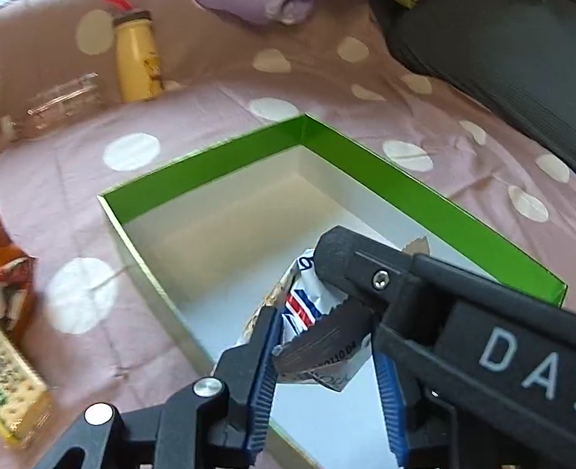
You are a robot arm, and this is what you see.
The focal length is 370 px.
the depth at pixel (439, 200)?
Options: 10 inches | 5 inches | 21 inches
10 inches
Please report how much more distance separates the camera from pixel (135, 144) than from pixel (127, 309).
Options: 3 inches | 6 inches
6 inches
How much distance lies between pixel (127, 309) and pixel (177, 420), point to point?
Options: 8 inches | 18 inches
8 inches
